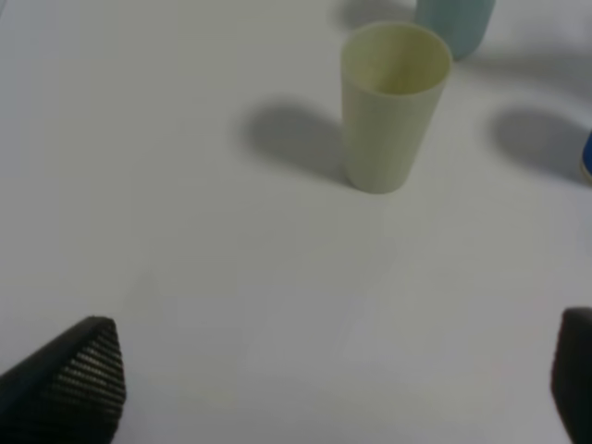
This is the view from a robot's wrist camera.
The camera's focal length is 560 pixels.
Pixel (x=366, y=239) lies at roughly 35 centimetres from the camera.
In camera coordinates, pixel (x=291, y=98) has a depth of 43 centimetres.
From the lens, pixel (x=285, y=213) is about 36 centimetres away.
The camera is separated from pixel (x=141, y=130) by 41 centimetres.
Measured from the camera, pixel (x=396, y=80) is 34 centimetres away.
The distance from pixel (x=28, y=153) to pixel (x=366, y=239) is 24 centimetres.
